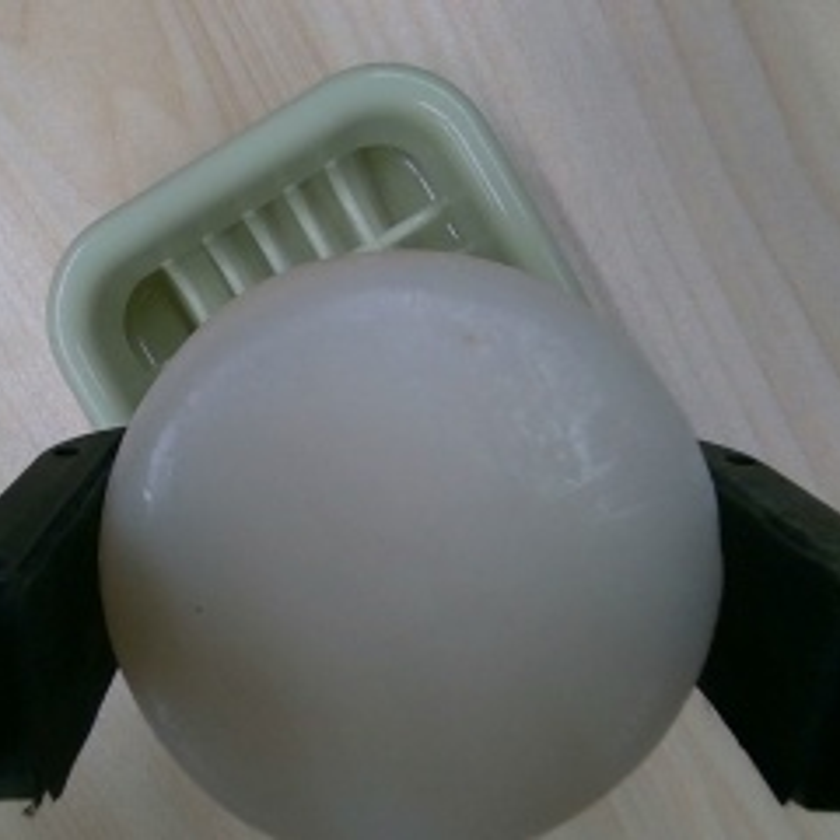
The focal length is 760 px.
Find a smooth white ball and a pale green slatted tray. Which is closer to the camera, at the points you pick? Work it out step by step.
Smooth white ball: pixel (411, 540), depth ≈ 7.0 cm
Pale green slatted tray: pixel (99, 278), depth ≈ 12.9 cm
Compare the depths: 7.0 < 12.9
Closer to the camera: smooth white ball
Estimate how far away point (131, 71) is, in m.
0.156
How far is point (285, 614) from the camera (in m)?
0.072
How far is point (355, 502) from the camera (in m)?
0.070
